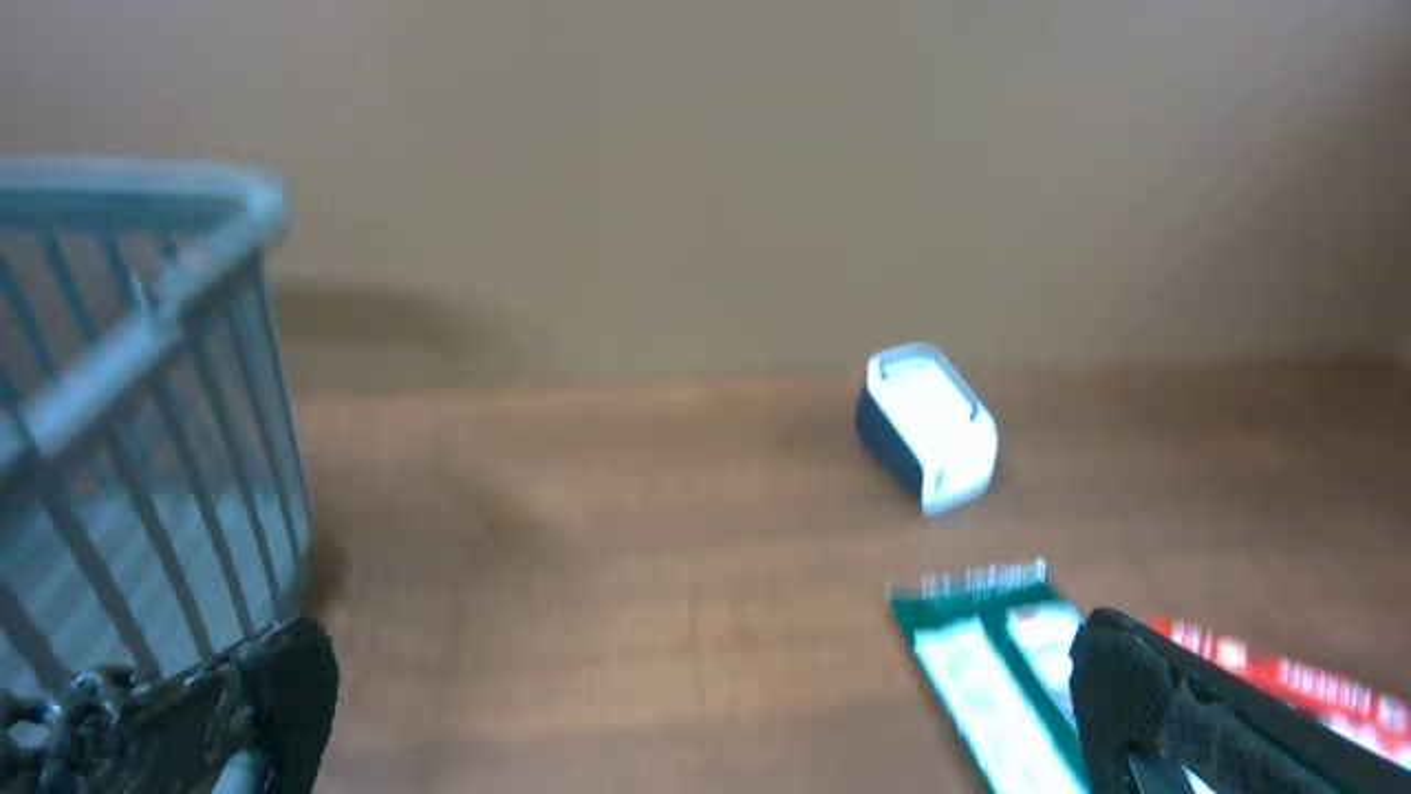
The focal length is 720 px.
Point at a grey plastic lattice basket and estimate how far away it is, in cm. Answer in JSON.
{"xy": [155, 506], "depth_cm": 32.7}
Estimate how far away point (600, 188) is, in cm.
64.0
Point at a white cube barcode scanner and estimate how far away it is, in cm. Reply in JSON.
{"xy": [929, 431], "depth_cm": 60.9}
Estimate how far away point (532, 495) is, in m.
0.619
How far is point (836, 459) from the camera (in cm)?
67.7
